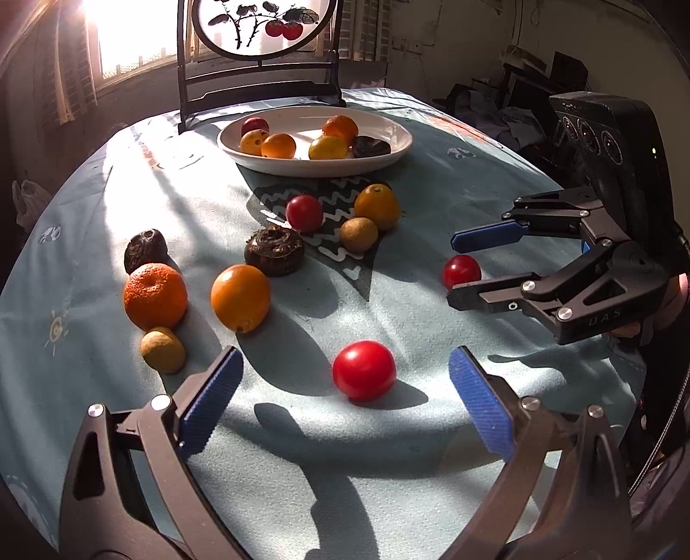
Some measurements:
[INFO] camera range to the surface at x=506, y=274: 7.8 in
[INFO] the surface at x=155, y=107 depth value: 28.8 in
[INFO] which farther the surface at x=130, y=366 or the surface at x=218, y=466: The surface at x=130, y=366
